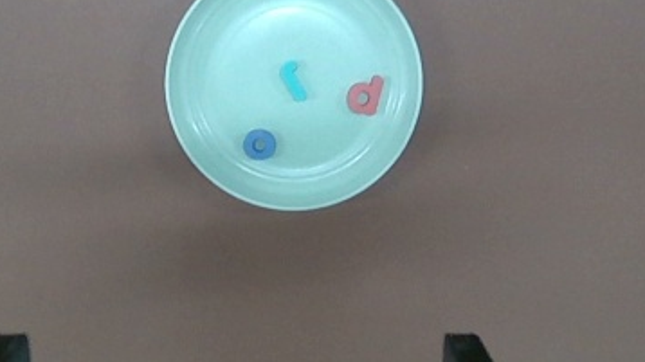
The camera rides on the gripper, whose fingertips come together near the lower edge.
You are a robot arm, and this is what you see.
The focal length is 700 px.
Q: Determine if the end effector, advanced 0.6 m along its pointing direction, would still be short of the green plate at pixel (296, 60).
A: No.
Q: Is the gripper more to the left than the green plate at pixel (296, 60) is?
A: Yes.
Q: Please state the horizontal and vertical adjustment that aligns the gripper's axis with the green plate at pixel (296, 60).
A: 0.020 m to the right, then 0.048 m up.
